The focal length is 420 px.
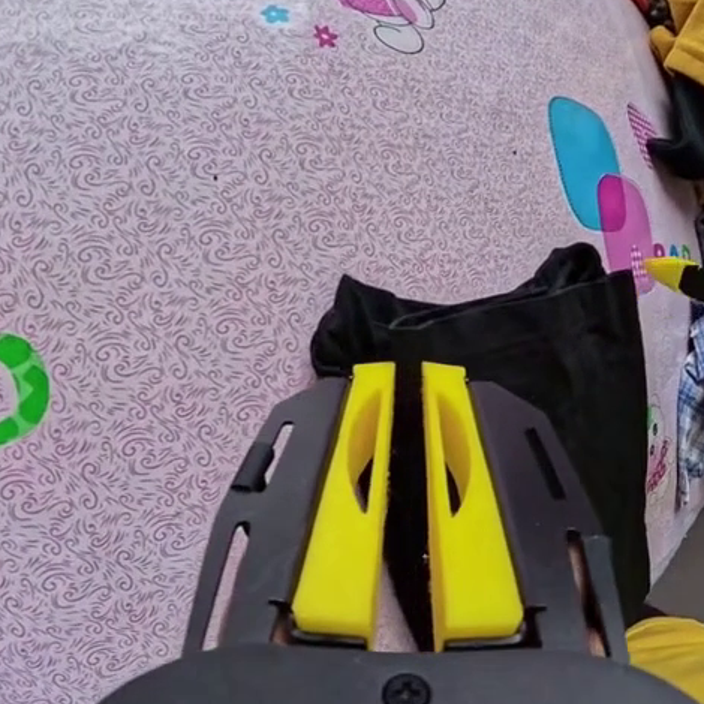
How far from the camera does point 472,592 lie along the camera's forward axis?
0.06m

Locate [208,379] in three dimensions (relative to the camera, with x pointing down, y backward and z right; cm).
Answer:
(1.2, -18.2, -6.4)

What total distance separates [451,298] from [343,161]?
104mm

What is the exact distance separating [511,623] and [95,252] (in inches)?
7.41

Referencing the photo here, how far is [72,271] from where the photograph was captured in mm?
152

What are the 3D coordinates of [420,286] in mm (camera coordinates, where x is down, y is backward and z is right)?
(-38, -242, 39)

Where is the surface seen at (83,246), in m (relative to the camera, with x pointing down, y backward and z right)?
(-0.045, -0.154, -0.113)

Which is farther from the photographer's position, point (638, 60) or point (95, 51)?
point (638, 60)

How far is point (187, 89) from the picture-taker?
174mm

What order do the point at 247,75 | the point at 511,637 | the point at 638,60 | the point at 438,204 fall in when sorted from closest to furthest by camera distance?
the point at 511,637, the point at 247,75, the point at 438,204, the point at 638,60

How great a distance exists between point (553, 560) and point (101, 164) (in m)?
0.21

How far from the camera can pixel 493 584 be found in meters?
0.06

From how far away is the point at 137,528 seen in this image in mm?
161

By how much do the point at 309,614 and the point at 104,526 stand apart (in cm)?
14.0

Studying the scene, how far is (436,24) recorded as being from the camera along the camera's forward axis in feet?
0.83

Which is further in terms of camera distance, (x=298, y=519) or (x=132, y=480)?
(x=132, y=480)

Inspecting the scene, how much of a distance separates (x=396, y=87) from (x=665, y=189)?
0.47 meters

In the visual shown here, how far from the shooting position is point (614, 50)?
1.350 ft

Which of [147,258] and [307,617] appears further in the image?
[147,258]

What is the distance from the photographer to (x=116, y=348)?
16.2cm

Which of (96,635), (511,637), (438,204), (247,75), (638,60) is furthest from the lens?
(638,60)

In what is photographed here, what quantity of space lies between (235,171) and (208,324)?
0.07 meters

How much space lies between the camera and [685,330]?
48.1cm
